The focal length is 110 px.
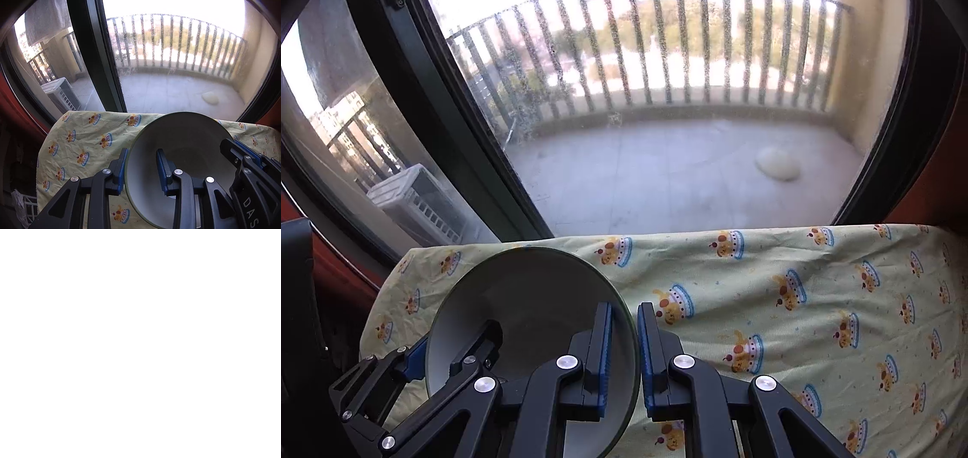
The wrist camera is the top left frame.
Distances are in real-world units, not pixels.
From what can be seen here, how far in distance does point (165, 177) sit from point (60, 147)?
301mm

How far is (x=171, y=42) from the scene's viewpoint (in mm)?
282

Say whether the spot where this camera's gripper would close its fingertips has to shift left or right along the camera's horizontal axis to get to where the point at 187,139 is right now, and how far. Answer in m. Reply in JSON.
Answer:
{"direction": "right", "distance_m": 0.058}

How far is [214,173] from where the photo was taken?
0.334 feet

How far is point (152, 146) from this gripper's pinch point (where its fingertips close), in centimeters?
1.8

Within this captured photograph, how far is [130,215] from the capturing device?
155 mm

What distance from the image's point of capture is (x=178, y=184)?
0.069m

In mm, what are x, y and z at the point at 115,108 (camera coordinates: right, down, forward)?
(-121, -65, 484)

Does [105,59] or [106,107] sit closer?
[105,59]

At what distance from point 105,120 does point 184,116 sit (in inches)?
8.56

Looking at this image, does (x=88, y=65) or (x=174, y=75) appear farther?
(x=174, y=75)

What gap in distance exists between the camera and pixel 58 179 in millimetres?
189

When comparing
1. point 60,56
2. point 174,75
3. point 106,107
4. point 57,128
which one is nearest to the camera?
point 57,128

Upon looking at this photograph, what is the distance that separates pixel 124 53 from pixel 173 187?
41.0 centimetres

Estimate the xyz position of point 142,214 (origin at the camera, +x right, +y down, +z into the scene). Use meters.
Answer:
(0.000, 0.080, 0.070)

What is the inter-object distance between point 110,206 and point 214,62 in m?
0.553

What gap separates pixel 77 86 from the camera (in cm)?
168.6

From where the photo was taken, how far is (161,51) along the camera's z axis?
1.042 feet

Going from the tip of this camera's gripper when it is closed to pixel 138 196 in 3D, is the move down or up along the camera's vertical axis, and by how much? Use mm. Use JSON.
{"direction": "down", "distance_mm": 35}

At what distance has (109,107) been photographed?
18.63 inches

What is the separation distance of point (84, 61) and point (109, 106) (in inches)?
9.14

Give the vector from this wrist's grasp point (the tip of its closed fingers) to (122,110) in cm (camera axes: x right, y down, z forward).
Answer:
(-9.9, -9.9, 42.6)

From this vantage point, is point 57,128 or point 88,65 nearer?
point 57,128

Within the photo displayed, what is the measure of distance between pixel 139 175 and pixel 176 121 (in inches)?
2.91

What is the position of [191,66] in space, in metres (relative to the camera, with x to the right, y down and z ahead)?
(0.194, -0.219, 0.347)

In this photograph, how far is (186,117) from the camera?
0.120 m

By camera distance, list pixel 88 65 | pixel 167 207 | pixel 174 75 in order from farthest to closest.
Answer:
1. pixel 174 75
2. pixel 88 65
3. pixel 167 207
